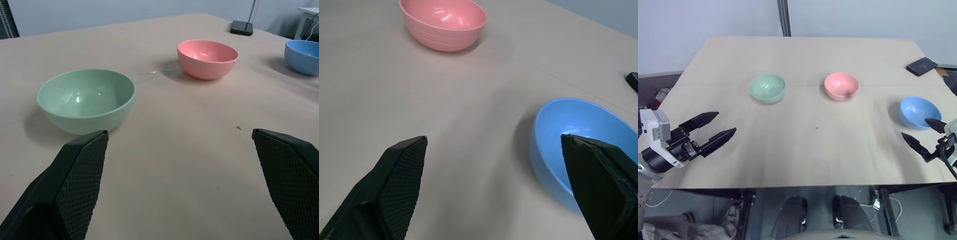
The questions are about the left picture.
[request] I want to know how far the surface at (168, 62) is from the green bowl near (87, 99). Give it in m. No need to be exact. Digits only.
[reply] 0.23
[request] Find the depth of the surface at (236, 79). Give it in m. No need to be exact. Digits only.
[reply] 0.46
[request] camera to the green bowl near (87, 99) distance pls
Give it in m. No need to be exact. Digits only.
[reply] 0.35
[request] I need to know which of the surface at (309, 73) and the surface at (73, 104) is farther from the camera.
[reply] surface at (309, 73)
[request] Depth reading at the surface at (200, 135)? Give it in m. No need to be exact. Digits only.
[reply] 0.31
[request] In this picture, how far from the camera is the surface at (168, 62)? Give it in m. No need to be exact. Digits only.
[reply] 0.50
